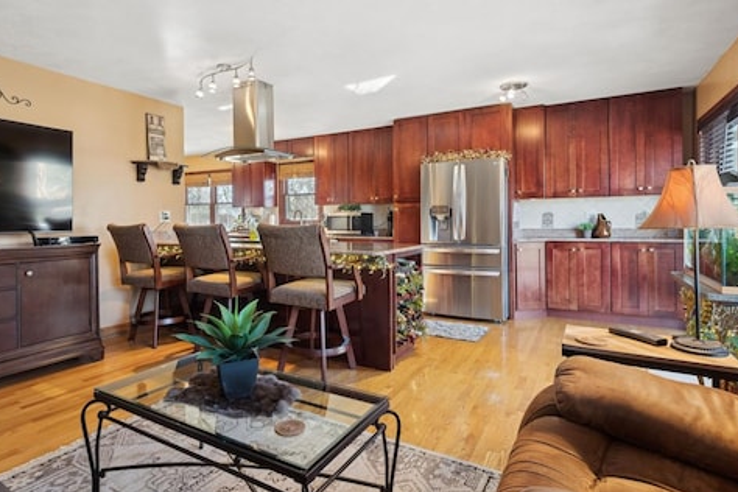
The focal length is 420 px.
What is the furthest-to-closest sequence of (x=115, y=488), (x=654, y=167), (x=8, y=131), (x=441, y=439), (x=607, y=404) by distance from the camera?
(x=654, y=167) → (x=8, y=131) → (x=441, y=439) → (x=115, y=488) → (x=607, y=404)

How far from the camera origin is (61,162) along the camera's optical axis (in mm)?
3344

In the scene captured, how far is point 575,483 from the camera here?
1.08m

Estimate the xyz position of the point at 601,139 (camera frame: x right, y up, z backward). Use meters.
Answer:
(2.51, 1.17, -4.75)

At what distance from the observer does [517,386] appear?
2.90 meters

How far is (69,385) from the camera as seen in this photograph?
109 inches

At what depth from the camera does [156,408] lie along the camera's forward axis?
1470mm

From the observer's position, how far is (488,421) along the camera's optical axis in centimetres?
240

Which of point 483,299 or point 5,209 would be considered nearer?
point 5,209

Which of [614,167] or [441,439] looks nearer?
[441,439]

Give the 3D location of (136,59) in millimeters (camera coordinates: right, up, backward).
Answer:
(-1833, 1465, -3117)

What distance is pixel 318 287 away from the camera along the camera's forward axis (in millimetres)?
2825

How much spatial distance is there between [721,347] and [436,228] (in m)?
3.29

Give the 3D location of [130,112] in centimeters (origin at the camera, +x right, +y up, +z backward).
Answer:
(-239, 133, -399)

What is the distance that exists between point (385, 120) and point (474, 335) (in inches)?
117

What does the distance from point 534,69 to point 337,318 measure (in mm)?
2701

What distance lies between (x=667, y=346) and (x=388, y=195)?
444cm

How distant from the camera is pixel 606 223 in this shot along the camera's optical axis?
4927 millimetres

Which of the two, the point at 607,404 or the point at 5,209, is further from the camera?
the point at 5,209

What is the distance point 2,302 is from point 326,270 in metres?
2.23

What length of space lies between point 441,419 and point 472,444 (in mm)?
281

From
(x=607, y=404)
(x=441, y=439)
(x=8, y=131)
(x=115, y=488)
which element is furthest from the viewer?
(x=8, y=131)

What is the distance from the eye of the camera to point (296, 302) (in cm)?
281
